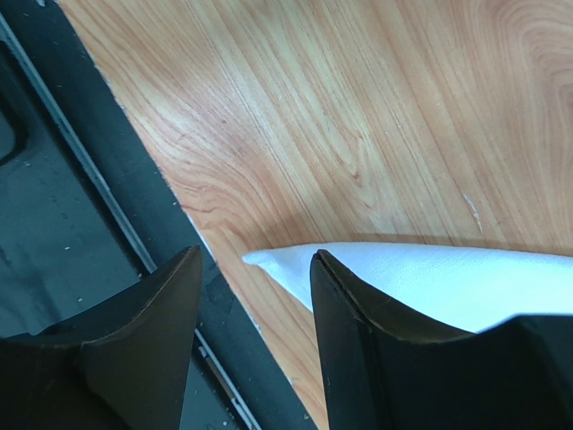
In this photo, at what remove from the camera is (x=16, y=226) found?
192 millimetres

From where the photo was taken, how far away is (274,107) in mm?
176

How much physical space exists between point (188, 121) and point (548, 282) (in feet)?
0.594

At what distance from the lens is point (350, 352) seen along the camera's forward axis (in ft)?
0.277

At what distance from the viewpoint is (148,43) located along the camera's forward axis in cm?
17.3

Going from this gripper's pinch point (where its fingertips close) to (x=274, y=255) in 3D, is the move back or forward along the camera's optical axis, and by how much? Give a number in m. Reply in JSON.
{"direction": "forward", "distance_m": 0.041}

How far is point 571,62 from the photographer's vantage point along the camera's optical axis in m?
0.165

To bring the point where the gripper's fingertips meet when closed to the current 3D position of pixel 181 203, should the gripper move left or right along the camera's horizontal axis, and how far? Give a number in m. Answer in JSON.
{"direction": "left", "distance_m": 0.039}

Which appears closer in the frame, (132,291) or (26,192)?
(132,291)

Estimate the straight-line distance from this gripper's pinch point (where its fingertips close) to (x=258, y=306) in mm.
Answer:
56

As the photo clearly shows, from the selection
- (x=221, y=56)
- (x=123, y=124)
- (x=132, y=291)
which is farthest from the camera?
(x=123, y=124)

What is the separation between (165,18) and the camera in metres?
0.171

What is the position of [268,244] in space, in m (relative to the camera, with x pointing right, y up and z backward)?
(-0.009, -0.014, -0.190)

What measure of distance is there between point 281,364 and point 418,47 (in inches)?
6.45

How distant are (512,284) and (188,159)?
0.162m

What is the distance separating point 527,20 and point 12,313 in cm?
28.6

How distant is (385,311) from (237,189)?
11.4 centimetres

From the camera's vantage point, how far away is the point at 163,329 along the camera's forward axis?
0.091 metres

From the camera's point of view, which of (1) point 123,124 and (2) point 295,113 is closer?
(2) point 295,113

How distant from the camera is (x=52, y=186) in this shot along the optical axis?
18.8cm

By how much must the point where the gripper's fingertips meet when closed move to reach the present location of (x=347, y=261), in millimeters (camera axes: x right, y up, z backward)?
(42, -6, -38)

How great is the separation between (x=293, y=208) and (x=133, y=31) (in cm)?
11.1

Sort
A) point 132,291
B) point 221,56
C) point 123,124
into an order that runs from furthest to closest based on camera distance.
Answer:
point 123,124 → point 221,56 → point 132,291

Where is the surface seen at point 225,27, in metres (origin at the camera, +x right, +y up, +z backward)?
(-0.027, 0.084, -0.170)

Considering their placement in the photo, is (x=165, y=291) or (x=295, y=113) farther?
(x=295, y=113)

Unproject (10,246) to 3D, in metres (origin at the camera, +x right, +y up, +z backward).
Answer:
(-0.149, -0.017, -0.194)

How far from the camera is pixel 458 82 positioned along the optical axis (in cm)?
16.9
